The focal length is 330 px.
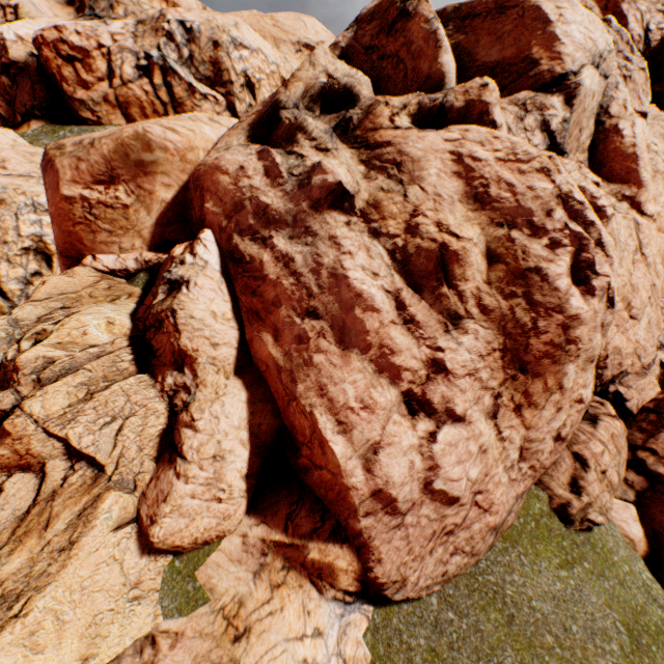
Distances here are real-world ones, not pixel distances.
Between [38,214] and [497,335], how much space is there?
2354 cm

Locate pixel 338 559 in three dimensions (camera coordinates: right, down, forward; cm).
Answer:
(10, 335, 488)

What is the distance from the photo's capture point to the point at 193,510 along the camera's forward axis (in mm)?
5109

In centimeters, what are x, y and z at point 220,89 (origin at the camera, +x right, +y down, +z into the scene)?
(-1684, -3658, 5012)

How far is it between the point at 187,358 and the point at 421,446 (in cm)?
415

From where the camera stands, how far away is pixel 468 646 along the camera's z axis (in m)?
4.93

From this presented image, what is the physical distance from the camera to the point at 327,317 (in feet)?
17.6

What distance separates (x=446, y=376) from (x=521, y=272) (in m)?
1.95

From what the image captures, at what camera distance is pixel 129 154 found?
267 inches

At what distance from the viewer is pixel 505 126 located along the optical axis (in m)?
6.87

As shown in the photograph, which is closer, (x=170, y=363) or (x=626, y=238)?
(x=170, y=363)

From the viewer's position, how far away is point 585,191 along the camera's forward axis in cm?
680

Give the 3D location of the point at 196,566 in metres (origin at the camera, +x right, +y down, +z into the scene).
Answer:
(-2.13, 3.70, 5.23)

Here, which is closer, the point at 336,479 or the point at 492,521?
the point at 336,479

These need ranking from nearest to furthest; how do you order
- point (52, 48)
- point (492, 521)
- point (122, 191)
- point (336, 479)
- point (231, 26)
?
point (336, 479) → point (492, 521) → point (122, 191) → point (52, 48) → point (231, 26)

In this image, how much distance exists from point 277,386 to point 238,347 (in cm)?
112

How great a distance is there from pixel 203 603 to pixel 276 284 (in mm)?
5107

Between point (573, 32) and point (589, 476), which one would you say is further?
point (573, 32)

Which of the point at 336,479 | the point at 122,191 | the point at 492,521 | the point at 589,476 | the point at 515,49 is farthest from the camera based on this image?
the point at 515,49

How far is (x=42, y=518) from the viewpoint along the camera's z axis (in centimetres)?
508

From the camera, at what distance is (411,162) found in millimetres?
5992

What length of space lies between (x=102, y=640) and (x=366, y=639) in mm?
3730

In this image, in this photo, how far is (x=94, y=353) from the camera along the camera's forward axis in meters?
5.89
